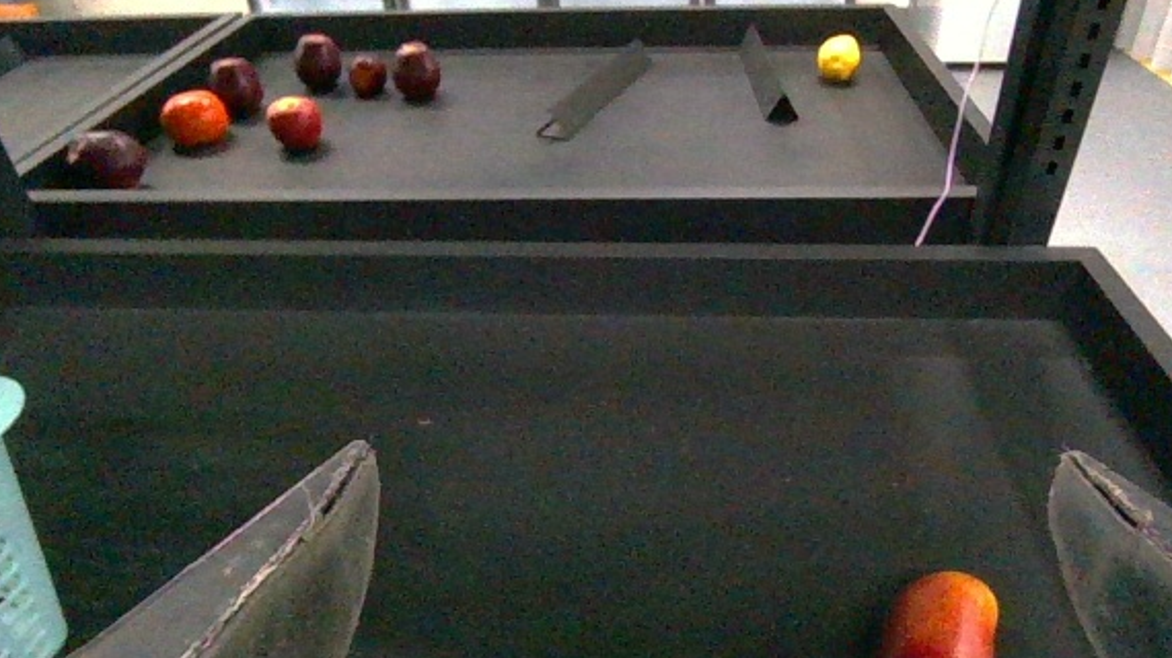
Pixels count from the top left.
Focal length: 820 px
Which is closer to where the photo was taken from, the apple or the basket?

basket

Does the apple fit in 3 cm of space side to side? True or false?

false

